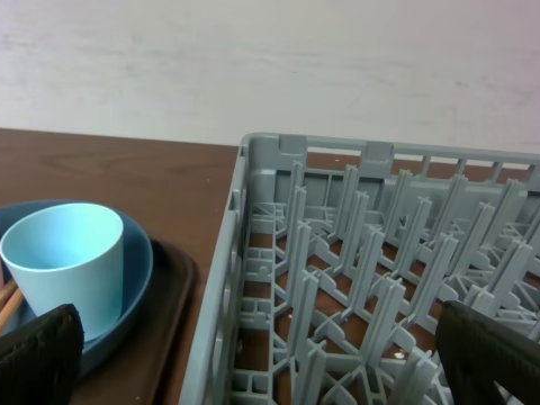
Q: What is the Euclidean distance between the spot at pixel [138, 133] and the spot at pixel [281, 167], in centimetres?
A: Around 31.8 cm
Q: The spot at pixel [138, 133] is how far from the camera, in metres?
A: Around 0.610 m
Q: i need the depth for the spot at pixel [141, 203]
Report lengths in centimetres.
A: Around 44.4 cm
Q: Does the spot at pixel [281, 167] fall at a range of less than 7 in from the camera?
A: Nope
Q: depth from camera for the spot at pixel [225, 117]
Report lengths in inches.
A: Around 23.4 in
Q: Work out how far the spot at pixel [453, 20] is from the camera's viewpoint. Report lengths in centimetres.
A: Around 51.6 cm
